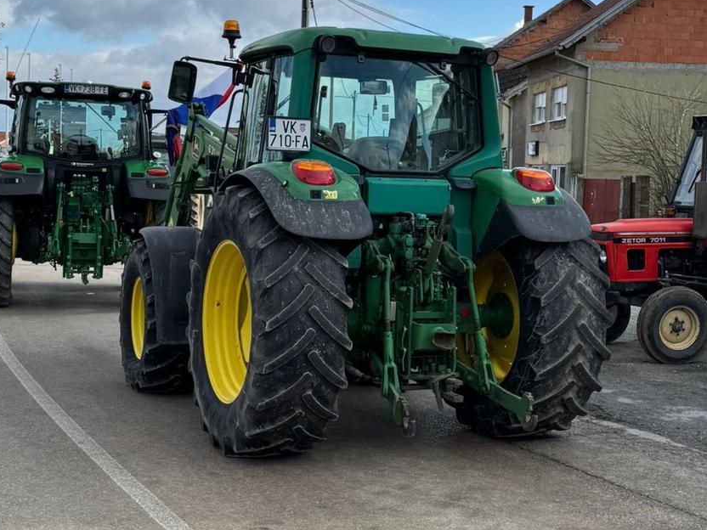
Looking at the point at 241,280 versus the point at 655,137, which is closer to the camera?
the point at 241,280

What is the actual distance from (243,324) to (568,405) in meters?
2.00

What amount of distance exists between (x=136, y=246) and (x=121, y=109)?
668 cm

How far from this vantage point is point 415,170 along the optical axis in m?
7.19

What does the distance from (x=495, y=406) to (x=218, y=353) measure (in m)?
1.72

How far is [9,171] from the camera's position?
47.0 ft

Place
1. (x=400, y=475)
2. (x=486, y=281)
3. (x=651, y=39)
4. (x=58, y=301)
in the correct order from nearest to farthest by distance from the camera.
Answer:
(x=400, y=475), (x=486, y=281), (x=58, y=301), (x=651, y=39)

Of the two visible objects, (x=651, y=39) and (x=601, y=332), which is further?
(x=651, y=39)

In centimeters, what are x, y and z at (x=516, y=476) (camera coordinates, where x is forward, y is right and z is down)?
(641, 88, 114)

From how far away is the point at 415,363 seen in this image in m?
6.82

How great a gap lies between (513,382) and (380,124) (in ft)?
5.73

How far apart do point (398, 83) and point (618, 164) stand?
95.3ft

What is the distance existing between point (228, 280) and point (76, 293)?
9.13 metres

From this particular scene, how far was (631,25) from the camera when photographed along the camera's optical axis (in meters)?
35.3

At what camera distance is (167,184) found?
14.8 meters

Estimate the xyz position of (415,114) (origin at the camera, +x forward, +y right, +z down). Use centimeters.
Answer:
(729, 38, -93)

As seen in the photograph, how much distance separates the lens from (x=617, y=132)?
3482 centimetres

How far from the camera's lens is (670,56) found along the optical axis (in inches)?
1396

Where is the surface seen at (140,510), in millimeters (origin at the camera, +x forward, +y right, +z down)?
(5624, -988, 1140)

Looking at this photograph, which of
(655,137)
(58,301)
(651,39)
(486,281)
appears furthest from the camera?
(651,39)

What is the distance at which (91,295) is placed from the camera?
15.8 meters

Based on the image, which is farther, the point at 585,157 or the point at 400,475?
the point at 585,157

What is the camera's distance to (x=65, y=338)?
11.7 metres
